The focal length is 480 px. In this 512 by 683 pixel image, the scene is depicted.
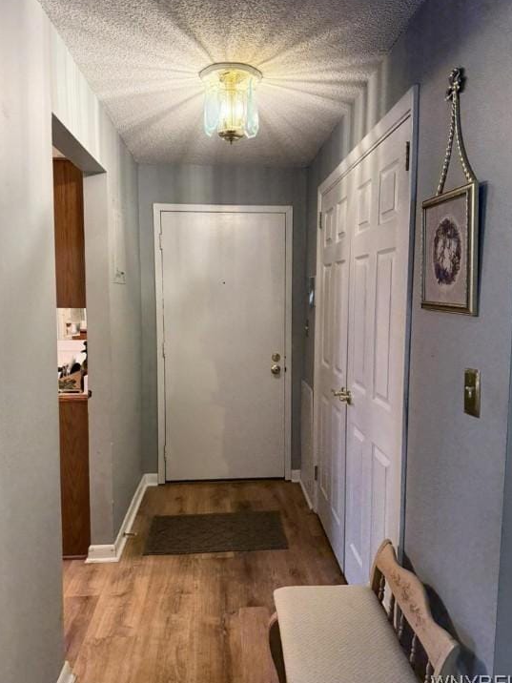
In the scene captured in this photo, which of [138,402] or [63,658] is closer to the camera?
[63,658]

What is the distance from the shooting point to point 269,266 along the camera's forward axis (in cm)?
352

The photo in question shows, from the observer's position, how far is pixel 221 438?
3.61 meters

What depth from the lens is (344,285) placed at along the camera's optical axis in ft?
7.99

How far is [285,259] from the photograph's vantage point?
3530 mm

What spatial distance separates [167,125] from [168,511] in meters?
2.35

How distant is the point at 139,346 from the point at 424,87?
2497mm

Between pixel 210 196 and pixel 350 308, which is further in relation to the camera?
pixel 210 196

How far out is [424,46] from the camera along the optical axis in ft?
4.87

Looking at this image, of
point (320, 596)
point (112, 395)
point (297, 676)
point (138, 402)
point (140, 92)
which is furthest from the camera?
point (138, 402)

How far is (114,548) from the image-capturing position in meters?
2.60

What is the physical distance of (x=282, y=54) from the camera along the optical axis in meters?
1.81

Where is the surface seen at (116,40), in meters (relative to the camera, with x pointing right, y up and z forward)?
(-0.49, 1.07, 1.71)

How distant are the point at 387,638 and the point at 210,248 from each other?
8.73ft

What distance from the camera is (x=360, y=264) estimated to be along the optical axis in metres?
2.17

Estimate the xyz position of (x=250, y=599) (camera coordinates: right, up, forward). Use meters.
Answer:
(-0.03, -1.21, 2.28)

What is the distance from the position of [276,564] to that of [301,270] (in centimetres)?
197

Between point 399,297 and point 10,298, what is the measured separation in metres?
1.22

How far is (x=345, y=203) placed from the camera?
2.41 m

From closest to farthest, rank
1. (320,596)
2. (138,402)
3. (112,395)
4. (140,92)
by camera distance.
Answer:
(320,596), (140,92), (112,395), (138,402)

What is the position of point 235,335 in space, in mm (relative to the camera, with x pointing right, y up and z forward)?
(-147, 46, 3550)

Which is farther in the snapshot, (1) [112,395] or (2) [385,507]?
(1) [112,395]

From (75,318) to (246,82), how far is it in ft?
6.55
